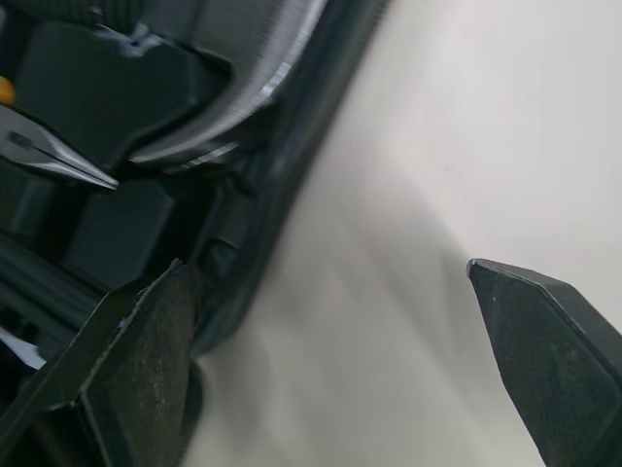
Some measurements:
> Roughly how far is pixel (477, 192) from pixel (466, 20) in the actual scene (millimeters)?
About 56 millimeters, straight-line.
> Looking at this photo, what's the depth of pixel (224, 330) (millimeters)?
Depth: 126 millimeters.
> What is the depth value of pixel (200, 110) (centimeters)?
Close to 11.4 centimeters.
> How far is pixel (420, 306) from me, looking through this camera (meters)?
0.118 meters from the camera.
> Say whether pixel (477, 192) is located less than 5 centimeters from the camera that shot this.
no
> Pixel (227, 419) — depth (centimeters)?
It's 13.7 centimeters away.
